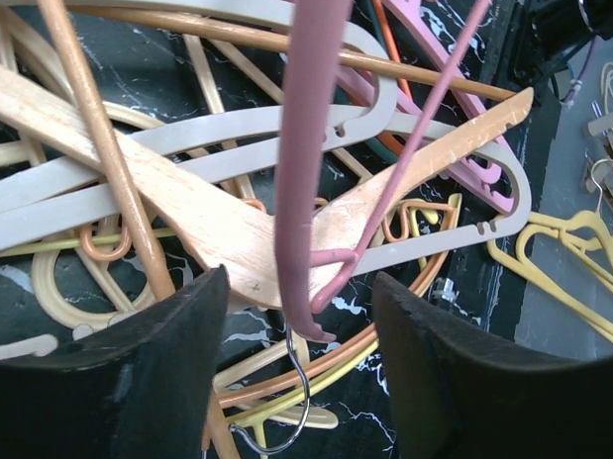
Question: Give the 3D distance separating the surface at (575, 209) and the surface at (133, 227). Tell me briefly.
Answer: Estimated: 555 mm.

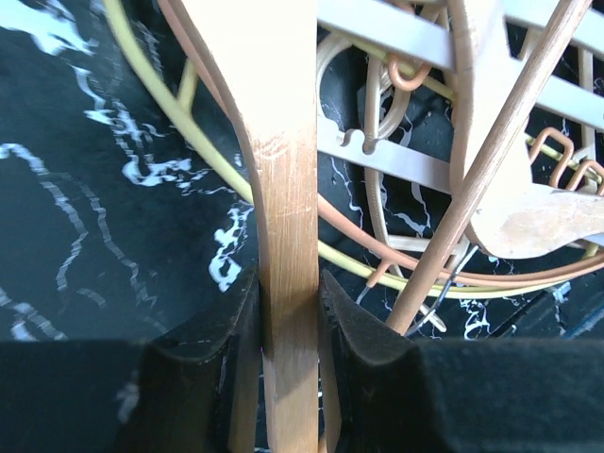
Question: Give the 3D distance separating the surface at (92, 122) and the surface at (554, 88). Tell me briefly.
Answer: Estimated: 233 mm.

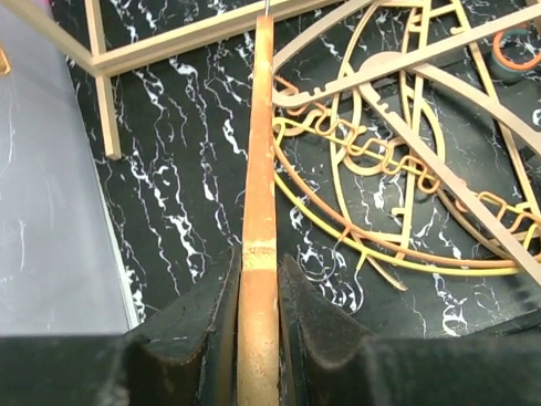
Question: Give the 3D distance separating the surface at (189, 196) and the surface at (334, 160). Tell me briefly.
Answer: Estimated: 202 mm.

